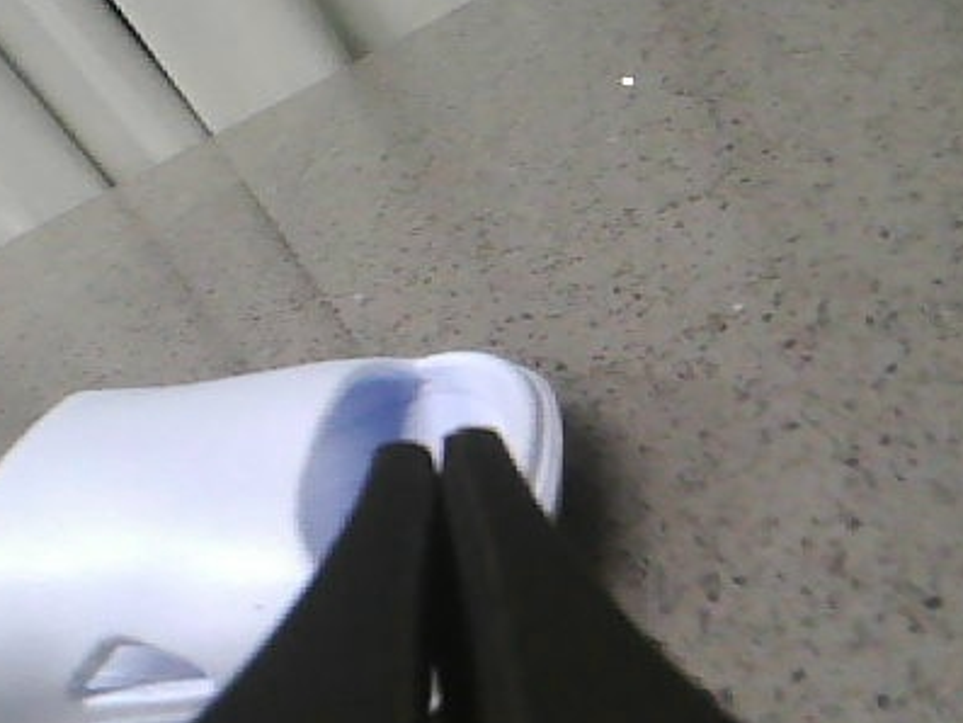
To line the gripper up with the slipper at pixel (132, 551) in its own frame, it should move 61 mm left and 78 mm down.
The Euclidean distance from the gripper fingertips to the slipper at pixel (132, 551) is 141 mm.
